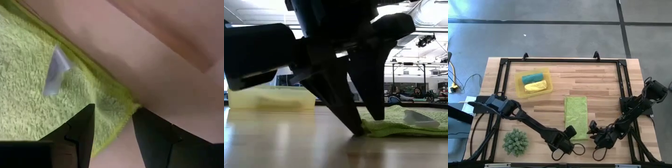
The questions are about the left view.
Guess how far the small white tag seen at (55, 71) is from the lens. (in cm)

I'd say 10.9 cm.

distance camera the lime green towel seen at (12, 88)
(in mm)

I'd say 123 mm.

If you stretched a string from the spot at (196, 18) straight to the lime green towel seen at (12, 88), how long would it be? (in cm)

roughly 13.7 cm

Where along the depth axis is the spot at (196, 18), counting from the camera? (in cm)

Estimated at 7.2 cm.

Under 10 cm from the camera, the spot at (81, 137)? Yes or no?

Yes

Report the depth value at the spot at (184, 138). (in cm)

It's 6.3 cm away.

